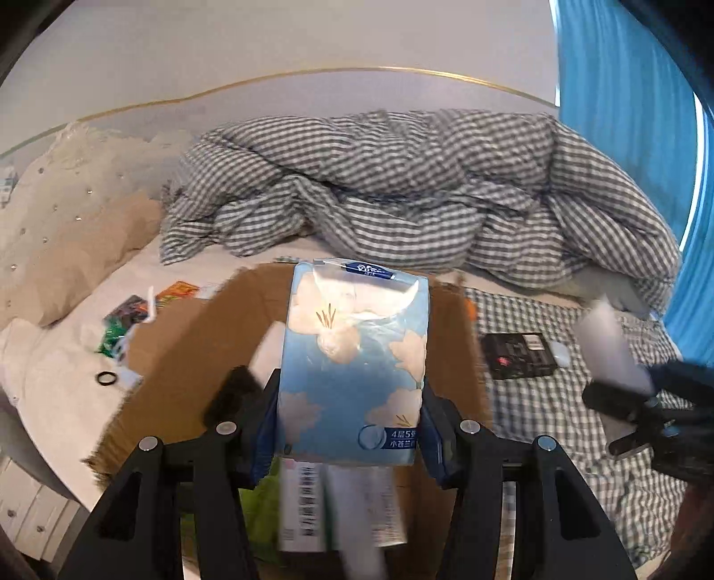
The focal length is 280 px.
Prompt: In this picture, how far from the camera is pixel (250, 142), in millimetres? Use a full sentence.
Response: Pixel (250, 142) appears at a camera distance of 555 mm.

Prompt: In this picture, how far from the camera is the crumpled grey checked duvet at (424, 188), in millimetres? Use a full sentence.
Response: The crumpled grey checked duvet at (424, 188) appears at a camera distance of 497 mm.

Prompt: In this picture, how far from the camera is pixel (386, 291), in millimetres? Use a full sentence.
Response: Pixel (386, 291) appears at a camera distance of 97 mm.

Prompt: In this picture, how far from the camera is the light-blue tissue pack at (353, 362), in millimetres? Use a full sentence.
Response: The light-blue tissue pack at (353, 362) appears at a camera distance of 90 mm.

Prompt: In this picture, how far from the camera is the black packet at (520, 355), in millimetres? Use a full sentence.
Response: The black packet at (520, 355) appears at a camera distance of 349 mm.

